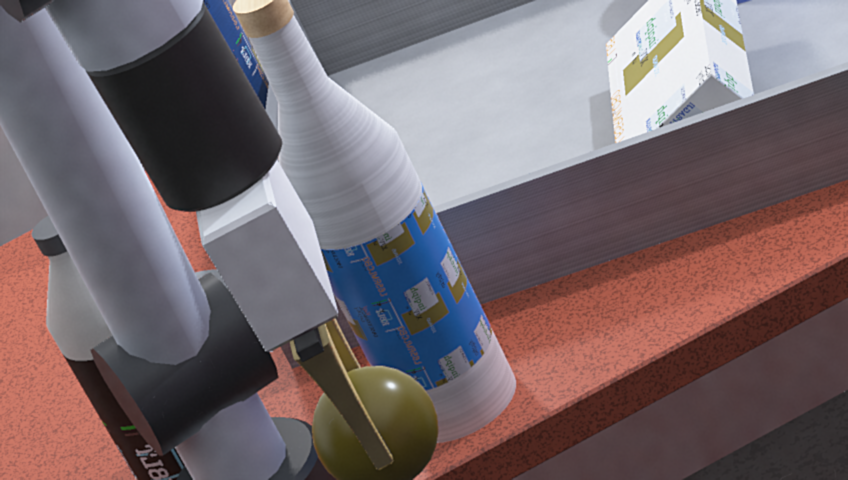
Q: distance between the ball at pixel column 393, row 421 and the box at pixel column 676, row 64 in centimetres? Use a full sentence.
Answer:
The distance of the ball at pixel column 393, row 421 from the box at pixel column 676, row 64 is about 64 centimetres.
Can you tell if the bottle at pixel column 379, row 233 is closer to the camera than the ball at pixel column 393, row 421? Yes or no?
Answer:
No.
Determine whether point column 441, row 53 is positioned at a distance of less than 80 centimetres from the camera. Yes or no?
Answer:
No.
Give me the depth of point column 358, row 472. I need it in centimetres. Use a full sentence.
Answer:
The camera is separated from point column 358, row 472 by 121 centimetres.
